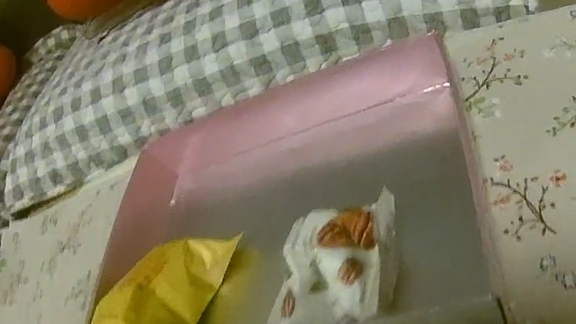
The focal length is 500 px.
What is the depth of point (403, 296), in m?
0.256
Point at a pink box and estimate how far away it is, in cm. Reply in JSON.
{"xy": [320, 141], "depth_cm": 35.7}
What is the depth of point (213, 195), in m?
0.378
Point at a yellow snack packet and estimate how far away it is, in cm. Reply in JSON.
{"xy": [165, 295], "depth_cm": 27.7}
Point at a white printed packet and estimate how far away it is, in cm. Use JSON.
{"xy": [338, 255], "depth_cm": 22.0}
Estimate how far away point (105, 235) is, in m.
0.415
